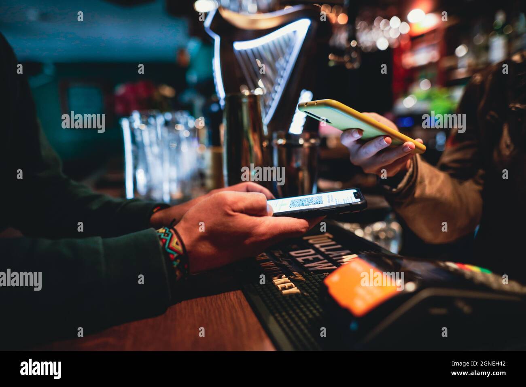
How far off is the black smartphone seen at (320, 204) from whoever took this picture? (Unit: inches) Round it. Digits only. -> 19
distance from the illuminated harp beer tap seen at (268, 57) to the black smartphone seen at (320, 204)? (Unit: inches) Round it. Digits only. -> 16
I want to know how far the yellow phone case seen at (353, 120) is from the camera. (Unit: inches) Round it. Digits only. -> 19
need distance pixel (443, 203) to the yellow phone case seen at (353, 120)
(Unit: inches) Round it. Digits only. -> 10
